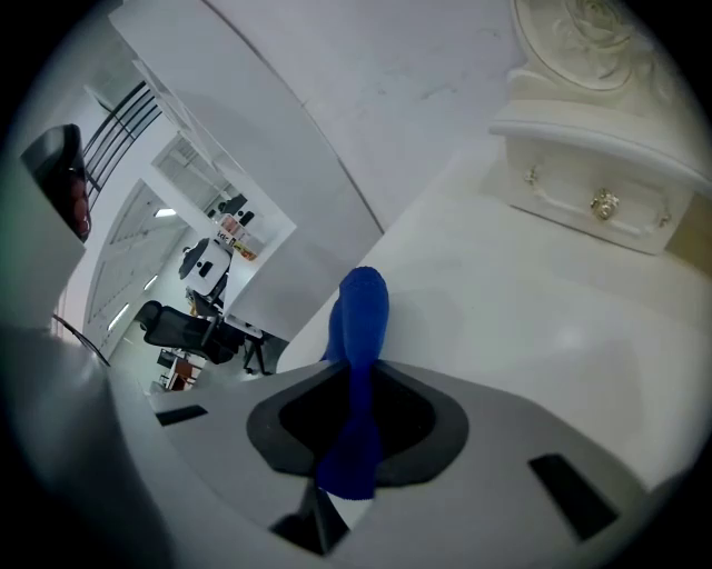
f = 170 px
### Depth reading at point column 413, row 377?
8.0cm.

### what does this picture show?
a gripper camera's view of a blue object held over a white surface, with an office-like room in the background.

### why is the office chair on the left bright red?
it isn't red, it's black.

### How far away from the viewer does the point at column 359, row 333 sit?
10.5cm.

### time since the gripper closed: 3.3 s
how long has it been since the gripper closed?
3.3 s

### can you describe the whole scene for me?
a grey and black gripper is holding something blue near a glossy white surface, with an ornate cream drawer piece at the upper right. off to the left there's a bright room with a black office chair, a white desk and ceiling lights. the view is tilted and rounded by a wide-angle lens.

